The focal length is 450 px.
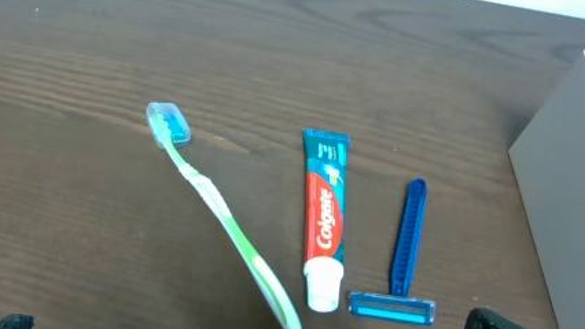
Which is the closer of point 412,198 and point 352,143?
point 412,198

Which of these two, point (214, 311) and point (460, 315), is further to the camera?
point (460, 315)

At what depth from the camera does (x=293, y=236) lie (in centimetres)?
27.7

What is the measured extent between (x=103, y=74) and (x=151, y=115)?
78 millimetres

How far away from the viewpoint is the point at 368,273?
0.880ft

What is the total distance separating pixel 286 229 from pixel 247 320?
0.066 m

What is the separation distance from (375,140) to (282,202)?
0.104 meters

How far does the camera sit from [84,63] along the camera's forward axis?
0.360 metres

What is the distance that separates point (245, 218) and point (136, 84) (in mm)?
157

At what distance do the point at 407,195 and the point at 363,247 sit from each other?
0.061 m

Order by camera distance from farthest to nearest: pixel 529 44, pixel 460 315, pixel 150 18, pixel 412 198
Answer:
pixel 529 44
pixel 150 18
pixel 412 198
pixel 460 315

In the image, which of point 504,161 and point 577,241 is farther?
point 504,161

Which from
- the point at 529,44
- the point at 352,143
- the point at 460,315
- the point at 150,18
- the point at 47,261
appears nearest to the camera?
the point at 47,261

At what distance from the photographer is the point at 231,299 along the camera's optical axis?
9.39 inches

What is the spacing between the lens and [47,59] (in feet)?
1.166

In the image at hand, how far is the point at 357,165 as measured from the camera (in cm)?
33.3

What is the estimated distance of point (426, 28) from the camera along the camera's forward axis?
0.506 m

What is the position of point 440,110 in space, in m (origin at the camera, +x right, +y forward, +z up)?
(0.124, 0.401, 0.046)

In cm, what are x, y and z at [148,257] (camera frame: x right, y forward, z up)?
(-8.2, 24.6, -5.3)

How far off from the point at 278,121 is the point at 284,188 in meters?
0.070

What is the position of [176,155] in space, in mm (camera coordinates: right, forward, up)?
(-79, 298, 6)

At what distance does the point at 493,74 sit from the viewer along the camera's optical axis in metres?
0.460

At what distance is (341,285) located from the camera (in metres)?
0.258
